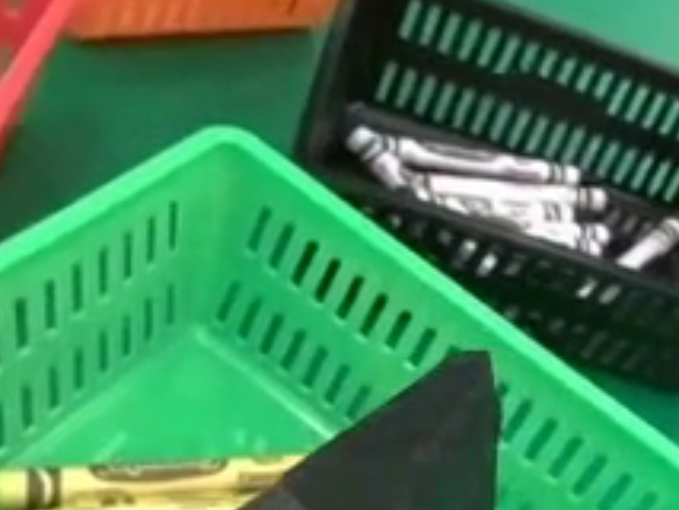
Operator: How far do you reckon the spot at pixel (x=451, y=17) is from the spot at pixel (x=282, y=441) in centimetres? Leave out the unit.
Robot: 15.3
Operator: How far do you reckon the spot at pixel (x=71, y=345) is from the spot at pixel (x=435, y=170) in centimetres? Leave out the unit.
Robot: 13.9
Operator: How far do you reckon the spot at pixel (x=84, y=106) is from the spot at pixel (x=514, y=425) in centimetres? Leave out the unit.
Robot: 16.8
